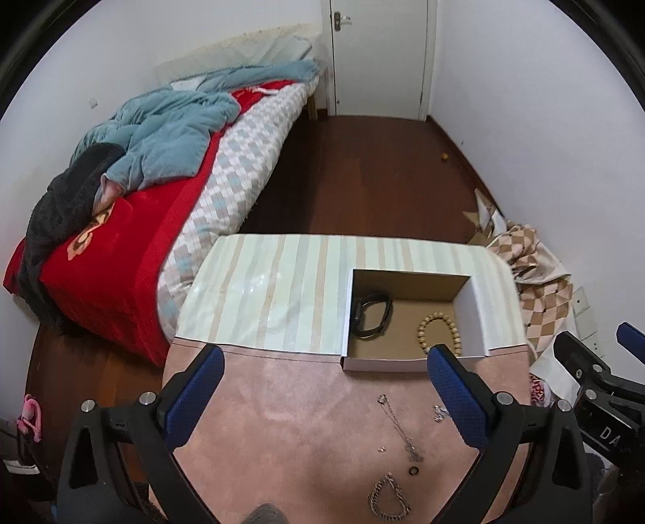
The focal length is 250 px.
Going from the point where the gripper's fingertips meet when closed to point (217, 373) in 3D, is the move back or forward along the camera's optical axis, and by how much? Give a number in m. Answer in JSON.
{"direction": "back", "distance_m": 0.035}

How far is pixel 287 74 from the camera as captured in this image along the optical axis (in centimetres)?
122.2

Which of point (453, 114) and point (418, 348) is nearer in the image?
point (418, 348)

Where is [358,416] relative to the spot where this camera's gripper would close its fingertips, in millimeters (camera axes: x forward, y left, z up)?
(147, -44, -149)

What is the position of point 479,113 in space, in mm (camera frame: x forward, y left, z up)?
(1043, -939, 974)

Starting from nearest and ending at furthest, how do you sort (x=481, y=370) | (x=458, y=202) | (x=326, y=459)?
(x=326, y=459) < (x=481, y=370) < (x=458, y=202)

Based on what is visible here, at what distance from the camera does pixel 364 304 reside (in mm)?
365

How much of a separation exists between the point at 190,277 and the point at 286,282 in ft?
0.621

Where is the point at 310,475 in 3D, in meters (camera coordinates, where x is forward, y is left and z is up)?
(0.233, 0.018, -0.253)

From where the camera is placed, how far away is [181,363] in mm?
320

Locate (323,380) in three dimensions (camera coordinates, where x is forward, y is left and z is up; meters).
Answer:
(0.309, 0.002, -0.143)

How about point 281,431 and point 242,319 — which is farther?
point 242,319

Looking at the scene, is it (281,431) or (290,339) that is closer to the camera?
(281,431)

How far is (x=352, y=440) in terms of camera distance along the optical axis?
260 mm

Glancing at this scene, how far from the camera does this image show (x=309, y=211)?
3.819 ft

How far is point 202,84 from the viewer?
139.1 centimetres

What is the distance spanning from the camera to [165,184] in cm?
53.7

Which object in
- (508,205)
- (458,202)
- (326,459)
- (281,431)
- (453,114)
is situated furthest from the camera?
(453,114)

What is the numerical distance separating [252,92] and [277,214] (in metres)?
0.707

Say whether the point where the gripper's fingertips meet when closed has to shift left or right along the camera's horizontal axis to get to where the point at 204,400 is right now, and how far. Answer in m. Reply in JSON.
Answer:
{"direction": "left", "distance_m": 0.048}

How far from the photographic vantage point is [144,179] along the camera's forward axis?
21.05 inches

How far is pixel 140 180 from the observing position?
543 millimetres

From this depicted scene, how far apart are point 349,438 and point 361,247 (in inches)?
12.20

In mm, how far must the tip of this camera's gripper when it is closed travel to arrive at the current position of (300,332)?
228

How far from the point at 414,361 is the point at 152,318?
431 mm

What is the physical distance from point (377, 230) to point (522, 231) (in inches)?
24.72

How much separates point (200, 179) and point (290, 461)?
2.041 ft
